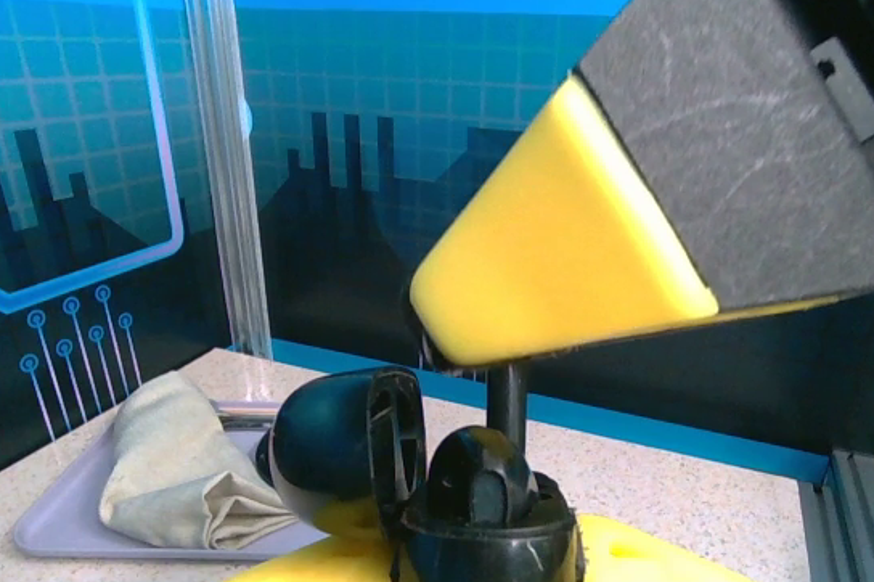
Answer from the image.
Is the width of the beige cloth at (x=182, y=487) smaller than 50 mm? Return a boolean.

False

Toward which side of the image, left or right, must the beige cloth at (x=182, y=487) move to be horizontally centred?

right

